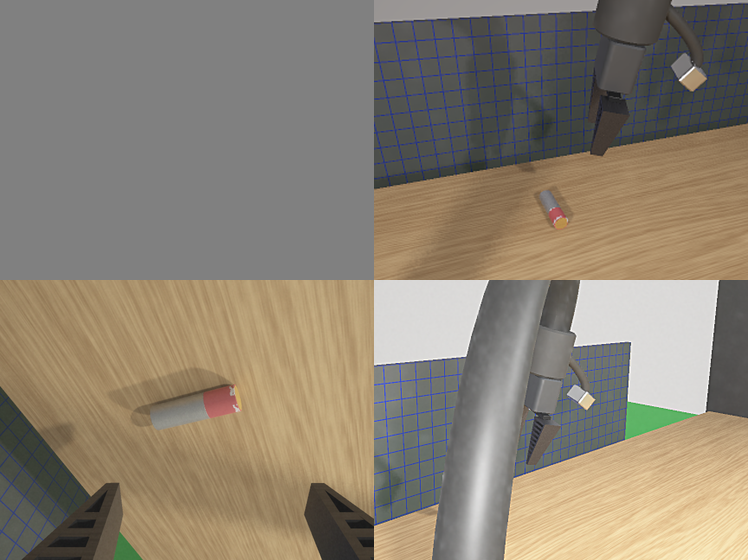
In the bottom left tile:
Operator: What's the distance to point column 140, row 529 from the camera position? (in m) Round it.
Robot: 0.39
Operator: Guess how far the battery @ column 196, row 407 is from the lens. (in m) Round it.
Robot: 0.24
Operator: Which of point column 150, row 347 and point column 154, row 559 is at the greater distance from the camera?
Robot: point column 154, row 559
